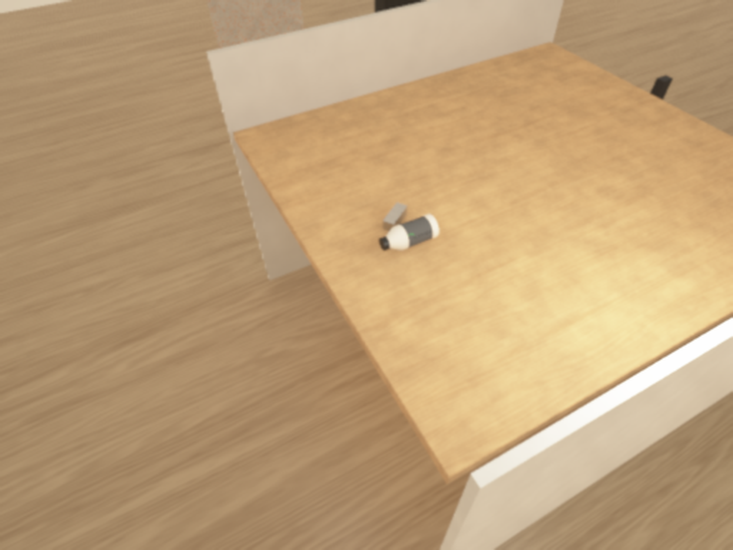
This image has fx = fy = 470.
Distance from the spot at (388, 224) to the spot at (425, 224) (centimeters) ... 9.2 cm
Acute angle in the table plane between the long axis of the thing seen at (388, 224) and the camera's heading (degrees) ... 30°
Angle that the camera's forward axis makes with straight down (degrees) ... 41°
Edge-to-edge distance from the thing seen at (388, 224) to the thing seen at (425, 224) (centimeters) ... 1.7 cm
